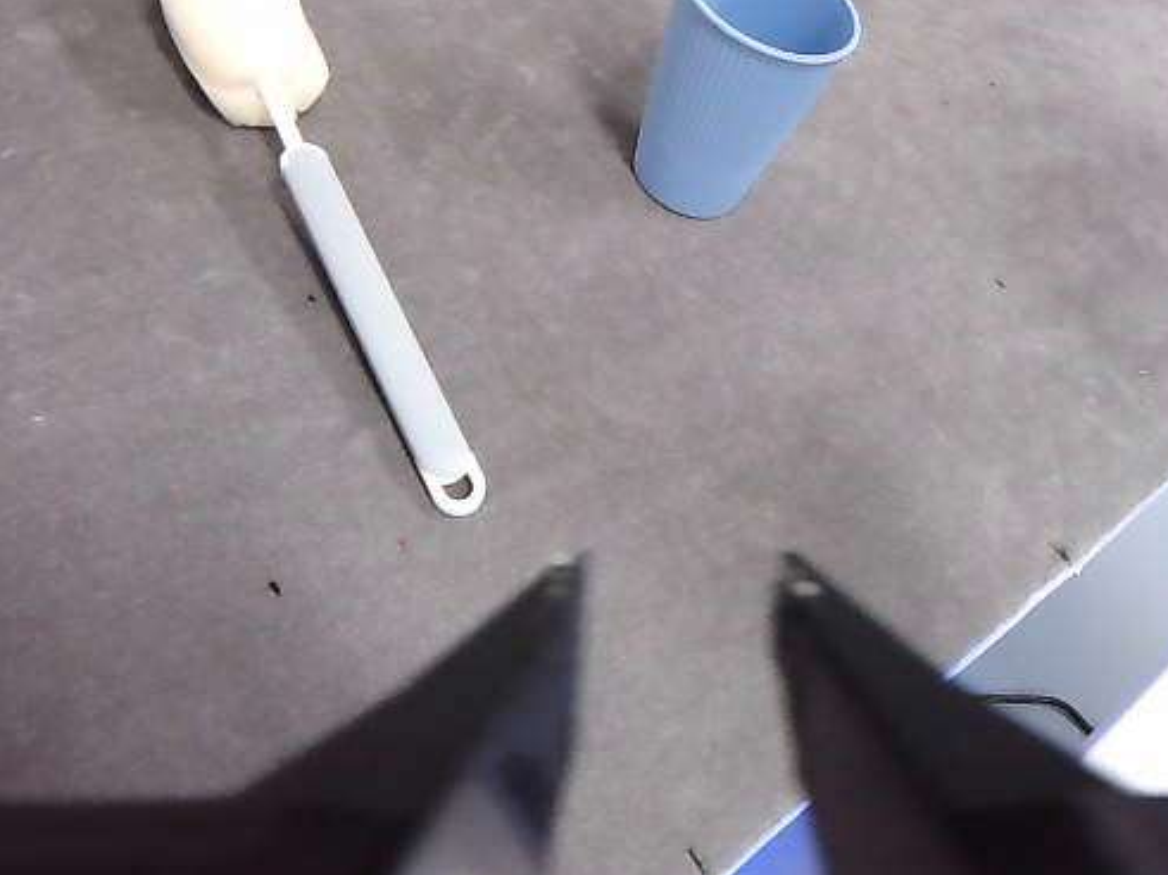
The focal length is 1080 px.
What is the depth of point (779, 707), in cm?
38.1
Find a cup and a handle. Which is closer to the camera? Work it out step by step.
Cup: pixel (729, 96), depth ≈ 45.4 cm
Handle: pixel (450, 471), depth ≈ 38.3 cm
Comparison: 38.3 < 45.4
Closer: handle
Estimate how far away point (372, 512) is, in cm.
37.3
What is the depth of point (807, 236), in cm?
54.2
